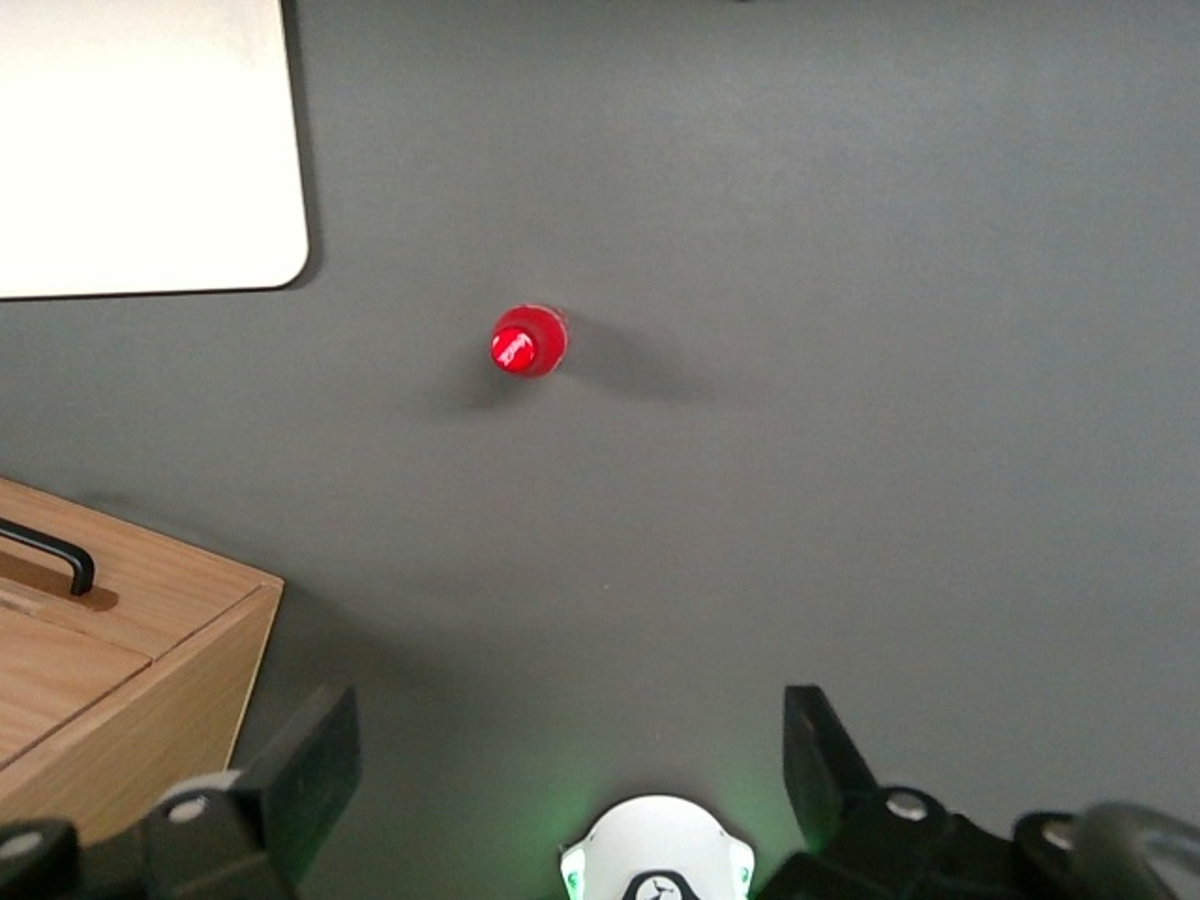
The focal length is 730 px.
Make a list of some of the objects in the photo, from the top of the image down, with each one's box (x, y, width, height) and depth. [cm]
1. white board: [0, 0, 308, 298], 57.3 cm
2. red bottle: [491, 306, 77, 71], 45.0 cm
3. wooden drawer box: [0, 480, 283, 362], 47.7 cm

